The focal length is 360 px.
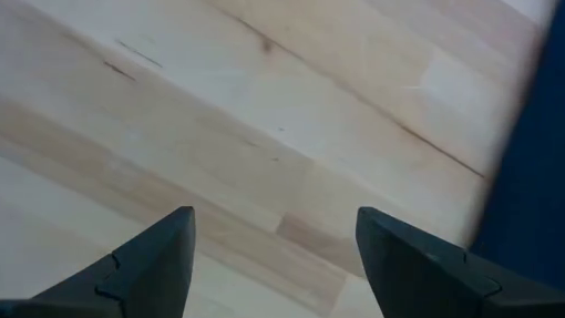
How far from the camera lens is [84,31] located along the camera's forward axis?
0.168m

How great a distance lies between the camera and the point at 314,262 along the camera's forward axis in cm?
19.1

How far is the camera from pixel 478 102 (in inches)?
8.31

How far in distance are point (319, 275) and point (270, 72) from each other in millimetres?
109

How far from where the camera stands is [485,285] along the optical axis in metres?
0.066

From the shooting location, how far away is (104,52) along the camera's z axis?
170 millimetres

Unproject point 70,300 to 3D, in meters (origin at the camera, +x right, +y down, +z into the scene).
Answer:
(-0.032, 0.022, 0.052)

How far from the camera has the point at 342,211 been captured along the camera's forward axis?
19.4cm

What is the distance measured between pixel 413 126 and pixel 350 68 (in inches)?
1.87

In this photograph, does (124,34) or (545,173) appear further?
(545,173)

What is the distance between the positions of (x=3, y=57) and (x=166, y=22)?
0.259 feet

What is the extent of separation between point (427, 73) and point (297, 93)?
74mm

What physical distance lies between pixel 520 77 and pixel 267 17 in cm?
14.9

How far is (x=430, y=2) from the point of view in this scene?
0.207 metres

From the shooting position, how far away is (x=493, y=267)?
73 millimetres

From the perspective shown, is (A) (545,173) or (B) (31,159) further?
(A) (545,173)

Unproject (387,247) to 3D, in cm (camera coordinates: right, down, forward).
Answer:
(2.6, 2.2, 9.2)

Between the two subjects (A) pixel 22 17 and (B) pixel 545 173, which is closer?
(A) pixel 22 17

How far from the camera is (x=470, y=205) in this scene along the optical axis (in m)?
0.209

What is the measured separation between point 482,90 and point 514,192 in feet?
0.197

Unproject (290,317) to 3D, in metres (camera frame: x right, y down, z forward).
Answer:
(0.004, 0.083, 0.188)
